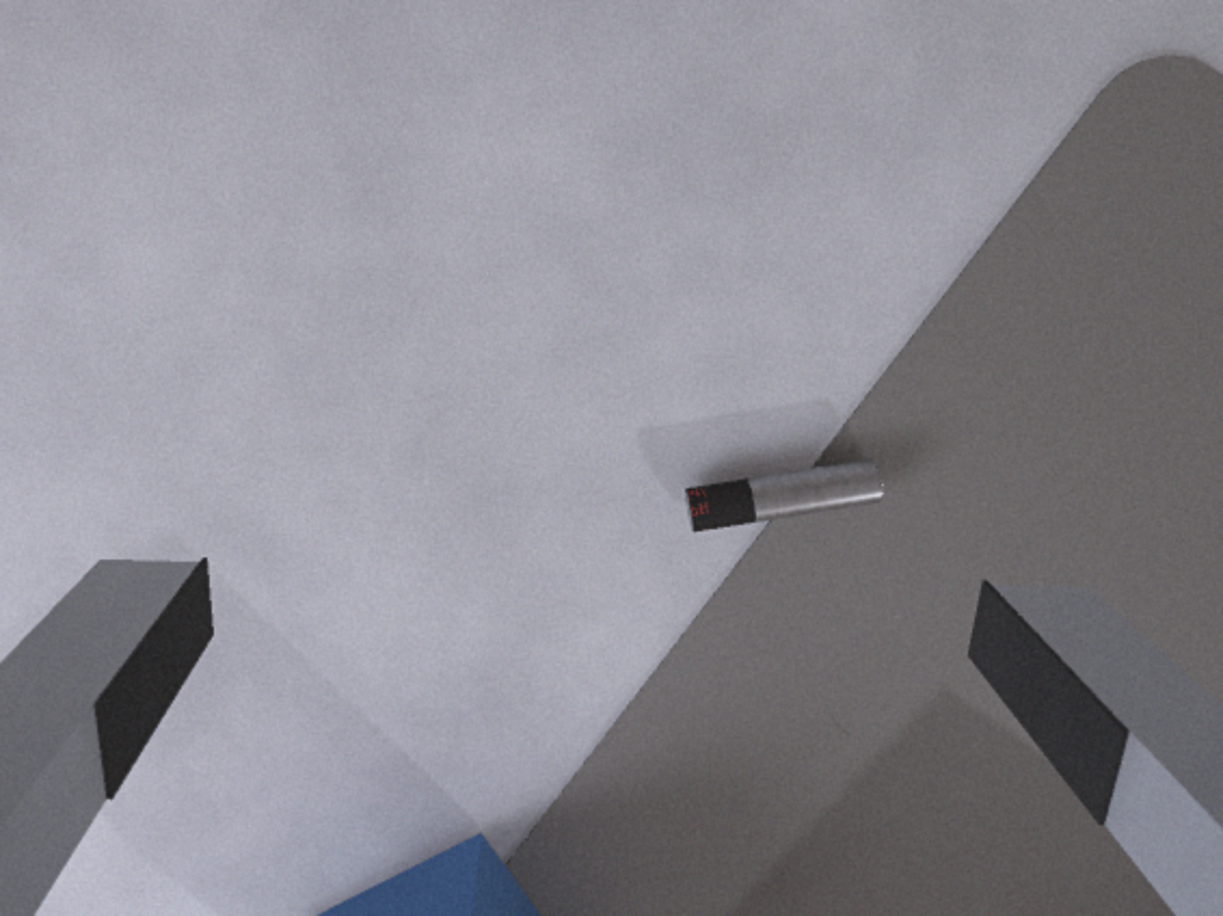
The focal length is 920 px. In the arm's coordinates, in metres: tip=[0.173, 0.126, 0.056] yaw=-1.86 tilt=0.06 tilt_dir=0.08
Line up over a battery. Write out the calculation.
Battery: at (783, 495)
Going straight down, the gripper lands at: (579, 422)
Offset right in the image ~ 0.046 m
Offset up in the image ~ -0.012 m
Image right, in the arm's axes = (cos(yaw), sin(yaw)) = (cos(-1.86), sin(-1.86)) = (-0.285, -0.958)
Image up, in the arm's axes = (-sin(yaw), cos(yaw)) = (0.958, -0.285)
Move = offset right * image right + offset up * image up = 0.046 * (-0.285, -0.958) + (-0.012) * (0.958, -0.285) = (-0.025, -0.041) m
Target = tip + move = (0.173, 0.126) + (-0.025, -0.041) = (0.148, 0.085) m
Length of the move = sqrt((-0.025)**2 + (-0.041)**2) = 0.048 m
Lined up before the move (within 0.02 m)? 0.048 >= 0.02, so no
